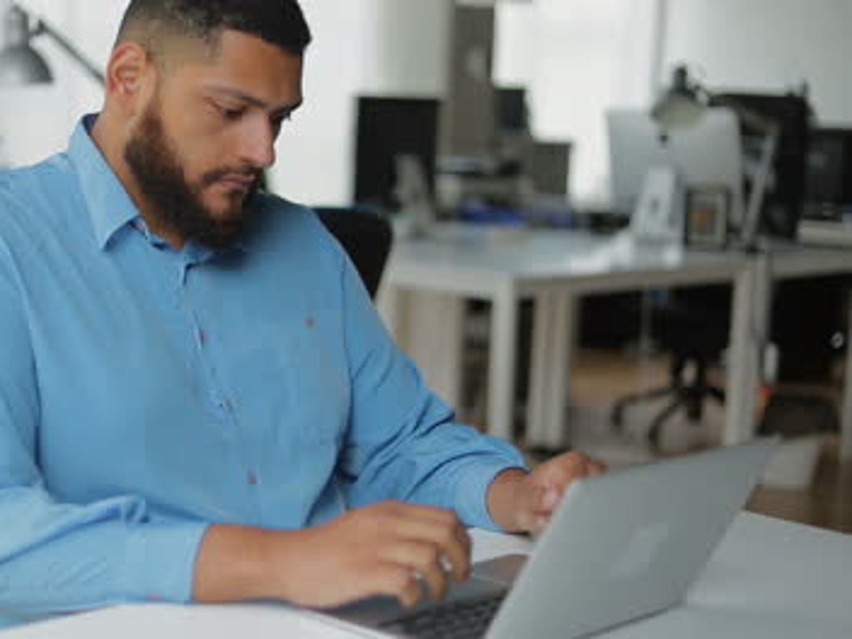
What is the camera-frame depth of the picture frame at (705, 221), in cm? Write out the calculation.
Edge pixels: (707, 185), (707, 250)
Actual size across the line of sight: about 20.6 cm
Size in pixels = 250 - 185 = 65 px
Focal length: about 1580 px
Depth = focal length * actual size / size in pixels = 1580 * 20.6 / 65 = 500.7 cm
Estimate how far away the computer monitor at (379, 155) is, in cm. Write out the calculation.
Edge pixels: (389, 96), (389, 210)
Actual size across the line of sight: about 35.8 cm
Size in pixels = 210 - 96 = 114 px
Depth = focal length * actual size / size in pixels = 1580 * 35.8 / 114 = 496.2 cm
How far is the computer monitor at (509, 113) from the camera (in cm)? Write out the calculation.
Edge pixels: (512, 86), (512, 134)
Actual size across the line of sight: about 22.4 cm
Size in pixels = 134 - 86 = 48 px
Depth = focal length * actual size / size in pixels = 1580 * 22.4 / 48 = 737.3 cm
